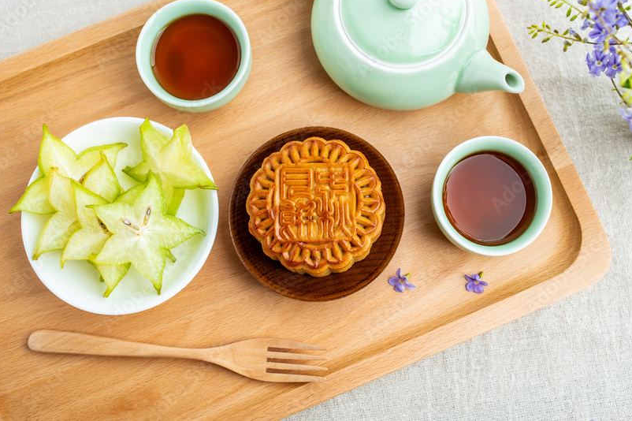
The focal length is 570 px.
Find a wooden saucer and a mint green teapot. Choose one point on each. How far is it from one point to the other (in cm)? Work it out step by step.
Wooden saucer: at (306, 281), depth ~ 28.6 cm
Mint green teapot: at (398, 22), depth ~ 26.4 cm
Offset in the image plane ~ 13.1 cm
Depth offset = 28.6 - 26.4 = 2.2 cm
Total distance = sqrt(offset in the image plane**2 + depth offset**2) = sqrt(13.1**2 + 2.2**2) = 13.3 cm
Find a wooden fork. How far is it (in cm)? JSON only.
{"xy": [222, 355], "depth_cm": 29.0}
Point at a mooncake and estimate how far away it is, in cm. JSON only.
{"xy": [315, 206], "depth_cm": 27.7}
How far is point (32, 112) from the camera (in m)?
0.311
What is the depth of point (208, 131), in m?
0.310
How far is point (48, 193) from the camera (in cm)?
27.1
